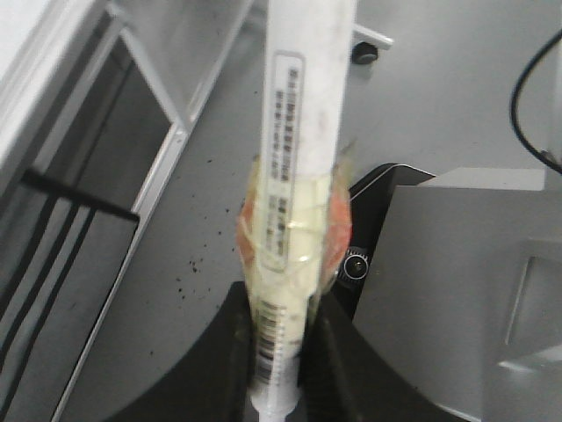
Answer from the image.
I need to know: is the spot at pixel (137,391) nearer the camera than the spot at pixel (463,25) is? Write 1 for yes and 0 for no.

1

Assess if the spot at pixel (79,296) is at a larger distance from the camera than the spot at pixel (27,283). Write 1 for yes and 0 for no.

1

I'd like to know the distance between the spot at pixel (27,283) and the spot at pixel (381,25).

103.1 centimeters.

